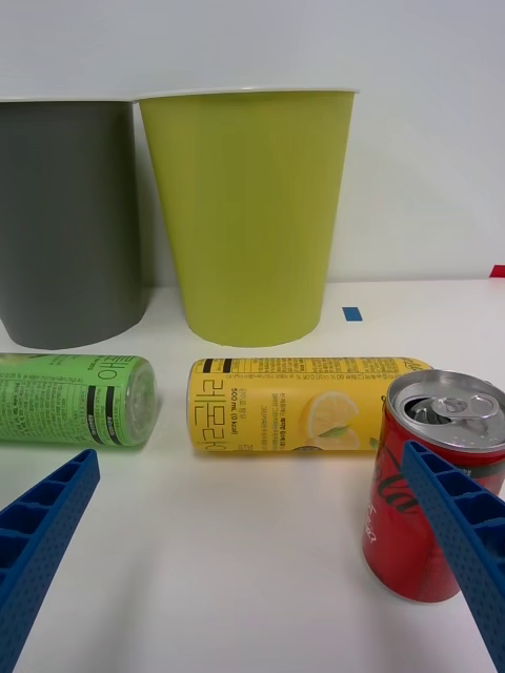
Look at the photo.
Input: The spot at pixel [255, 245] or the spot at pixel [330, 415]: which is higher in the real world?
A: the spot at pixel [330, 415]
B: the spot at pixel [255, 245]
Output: B
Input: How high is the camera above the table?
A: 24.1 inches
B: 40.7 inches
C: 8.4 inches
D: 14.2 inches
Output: C
